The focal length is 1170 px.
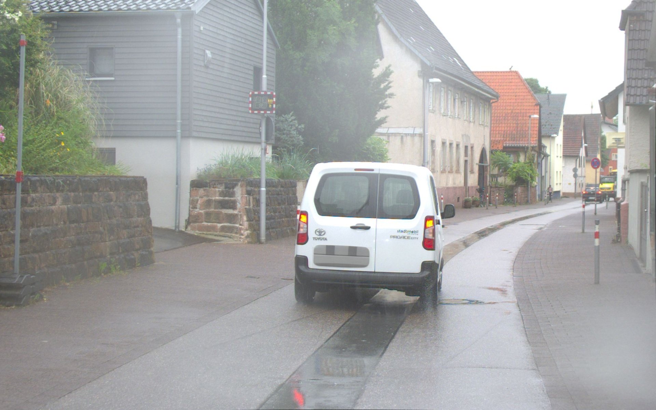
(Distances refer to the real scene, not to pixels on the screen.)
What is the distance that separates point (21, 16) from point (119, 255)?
12.8 feet

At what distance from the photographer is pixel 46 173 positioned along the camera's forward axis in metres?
16.6

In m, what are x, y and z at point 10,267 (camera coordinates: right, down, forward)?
(-3.62, 0.75, 13.41)

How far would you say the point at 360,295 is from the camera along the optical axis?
1379 centimetres

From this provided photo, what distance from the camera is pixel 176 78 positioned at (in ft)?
87.2

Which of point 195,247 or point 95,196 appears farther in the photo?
point 195,247

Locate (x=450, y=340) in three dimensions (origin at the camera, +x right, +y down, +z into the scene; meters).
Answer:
(1.24, 1.38, 11.63)

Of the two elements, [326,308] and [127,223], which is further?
[127,223]

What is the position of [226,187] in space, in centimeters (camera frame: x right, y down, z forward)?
(-224, -31, 2639)

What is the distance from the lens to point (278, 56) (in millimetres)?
32270

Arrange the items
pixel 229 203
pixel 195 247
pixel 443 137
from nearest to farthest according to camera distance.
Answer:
pixel 195 247, pixel 229 203, pixel 443 137

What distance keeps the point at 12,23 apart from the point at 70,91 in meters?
4.25

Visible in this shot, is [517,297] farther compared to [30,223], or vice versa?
[517,297]

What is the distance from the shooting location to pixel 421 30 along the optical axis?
6131 centimetres

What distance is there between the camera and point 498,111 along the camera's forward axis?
7506 centimetres

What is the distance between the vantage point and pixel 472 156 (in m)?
65.7

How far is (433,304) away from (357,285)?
91 centimetres

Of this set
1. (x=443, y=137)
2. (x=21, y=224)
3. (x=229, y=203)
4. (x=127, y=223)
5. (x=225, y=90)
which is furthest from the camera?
(x=443, y=137)

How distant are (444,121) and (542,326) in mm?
45659

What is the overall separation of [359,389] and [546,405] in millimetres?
5577

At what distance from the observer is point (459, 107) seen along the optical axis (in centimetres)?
6265

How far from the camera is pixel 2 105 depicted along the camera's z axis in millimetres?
17424

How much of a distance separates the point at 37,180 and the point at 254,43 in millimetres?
16162
